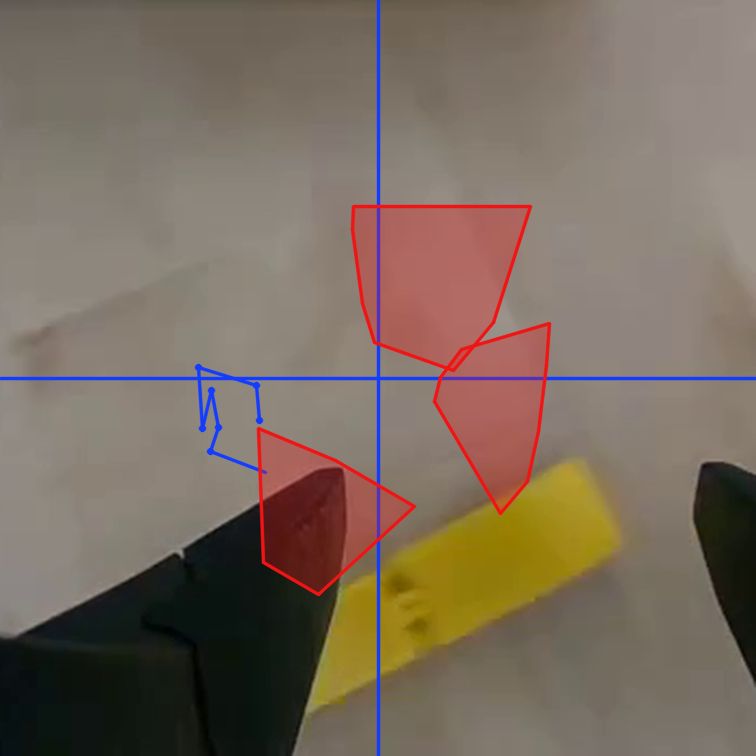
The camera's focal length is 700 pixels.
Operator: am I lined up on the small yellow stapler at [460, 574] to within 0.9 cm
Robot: No.
